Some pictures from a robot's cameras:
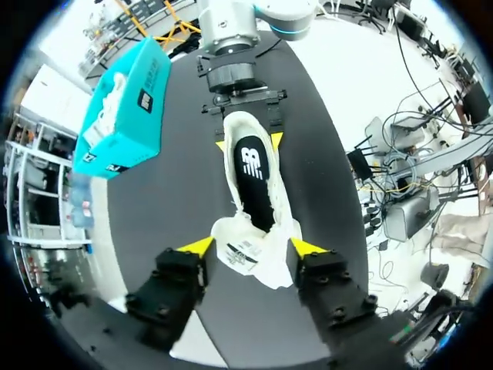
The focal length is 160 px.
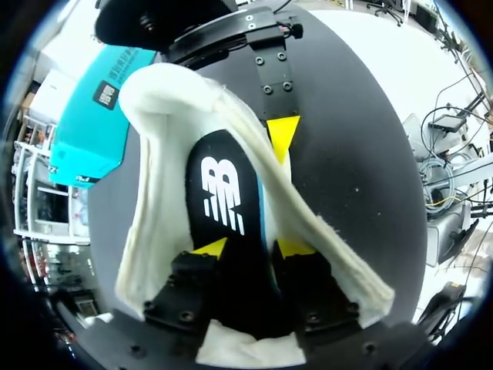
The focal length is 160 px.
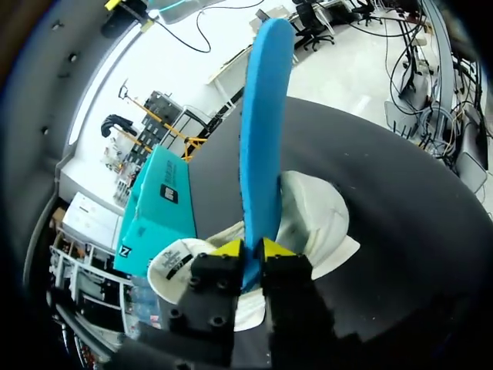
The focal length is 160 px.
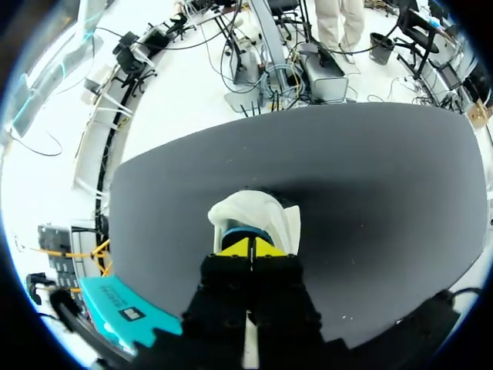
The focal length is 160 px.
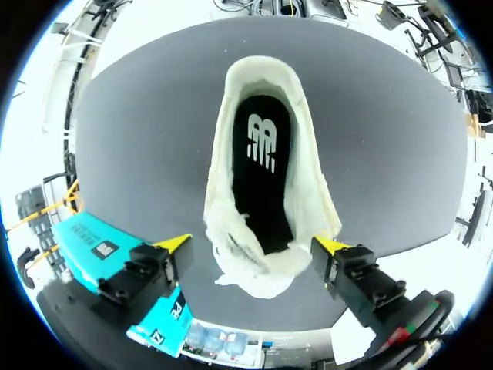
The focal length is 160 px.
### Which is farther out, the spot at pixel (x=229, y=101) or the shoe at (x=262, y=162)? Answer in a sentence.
Looking at the spot at pixel (x=229, y=101) and the shoe at (x=262, y=162), the one further back is the shoe at (x=262, y=162).

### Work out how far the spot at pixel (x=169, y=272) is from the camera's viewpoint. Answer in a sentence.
Measured from the camera, the spot at pixel (x=169, y=272) is 0.067 m away.

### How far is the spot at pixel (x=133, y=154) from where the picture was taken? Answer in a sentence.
The distance between the camera and the spot at pixel (x=133, y=154) comes out to 0.229 m.

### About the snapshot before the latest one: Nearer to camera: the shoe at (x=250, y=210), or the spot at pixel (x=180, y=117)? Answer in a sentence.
Comparing how far the shoe at (x=250, y=210) and the spot at pixel (x=180, y=117) are from the camera, the nearer is the shoe at (x=250, y=210).

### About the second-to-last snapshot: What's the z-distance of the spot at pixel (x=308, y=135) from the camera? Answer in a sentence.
From the lens, the spot at pixel (x=308, y=135) is about 0.232 m away.

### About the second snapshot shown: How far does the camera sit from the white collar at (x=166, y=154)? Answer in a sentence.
The camera sees the white collar at (x=166, y=154) at a depth of 0.095 m.

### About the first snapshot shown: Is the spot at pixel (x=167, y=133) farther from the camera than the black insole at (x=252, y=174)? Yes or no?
yes

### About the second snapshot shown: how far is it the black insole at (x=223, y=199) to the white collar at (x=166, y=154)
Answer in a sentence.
The estimated distance from the white collar at (x=166, y=154) to the black insole at (x=223, y=199) is 0.050 m.

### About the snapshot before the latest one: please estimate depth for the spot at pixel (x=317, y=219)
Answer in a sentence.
Looking through the camera, the spot at pixel (x=317, y=219) is about 0.202 m away.

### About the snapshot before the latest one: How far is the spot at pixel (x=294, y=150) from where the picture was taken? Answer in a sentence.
From where the picture was taken, the spot at pixel (x=294, y=150) is about 0.235 m away.

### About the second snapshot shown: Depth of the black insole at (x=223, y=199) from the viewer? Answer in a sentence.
Looking through the camera, the black insole at (x=223, y=199) is about 0.111 m away.

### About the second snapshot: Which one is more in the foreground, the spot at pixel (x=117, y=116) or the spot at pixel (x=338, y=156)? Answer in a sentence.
Comparing the spot at pixel (x=117, y=116) with the spot at pixel (x=338, y=156), the nearer to the camera is the spot at pixel (x=338, y=156).

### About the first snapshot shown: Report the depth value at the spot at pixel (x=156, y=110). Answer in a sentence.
The spot at pixel (x=156, y=110) has a depth from the camera of 0.356 m.

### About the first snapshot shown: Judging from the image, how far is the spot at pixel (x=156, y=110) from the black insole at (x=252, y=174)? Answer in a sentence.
The distance of the spot at pixel (x=156, y=110) from the black insole at (x=252, y=174) is about 0.326 m.

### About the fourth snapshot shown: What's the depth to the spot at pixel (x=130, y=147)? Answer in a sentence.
The spot at pixel (x=130, y=147) has a depth from the camera of 1.821 m.

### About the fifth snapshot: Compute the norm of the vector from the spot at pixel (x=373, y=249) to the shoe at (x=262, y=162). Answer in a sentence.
The direct distance between the spot at pixel (x=373, y=249) and the shoe at (x=262, y=162) works out to 0.255 m.

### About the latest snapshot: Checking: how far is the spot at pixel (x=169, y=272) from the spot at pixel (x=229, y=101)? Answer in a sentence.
The distance separating the spot at pixel (x=169, y=272) and the spot at pixel (x=229, y=101) is roughly 0.121 m.

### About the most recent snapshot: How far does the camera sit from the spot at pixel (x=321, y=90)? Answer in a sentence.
From where the picture was taken, the spot at pixel (x=321, y=90) is about 0.171 m away.

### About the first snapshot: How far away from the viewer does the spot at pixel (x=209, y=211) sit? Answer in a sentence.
The image puts the spot at pixel (x=209, y=211) at a depth of 0.317 m.

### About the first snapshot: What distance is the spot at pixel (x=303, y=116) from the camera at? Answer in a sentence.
From where the picture was taken, the spot at pixel (x=303, y=116) is about 0.311 m away.

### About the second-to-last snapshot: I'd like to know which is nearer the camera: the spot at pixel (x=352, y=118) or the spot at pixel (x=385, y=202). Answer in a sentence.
Checking the spot at pixel (x=352, y=118) against the spot at pixel (x=385, y=202), the one with less depth is the spot at pixel (x=385, y=202).

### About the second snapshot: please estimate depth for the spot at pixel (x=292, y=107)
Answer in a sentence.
Seen from the camera, the spot at pixel (x=292, y=107) lies at a depth of 0.087 m.

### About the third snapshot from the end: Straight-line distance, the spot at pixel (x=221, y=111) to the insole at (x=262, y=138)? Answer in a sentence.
The vector from the spot at pixel (x=221, y=111) to the insole at (x=262, y=138) has a length of 3.164 m.

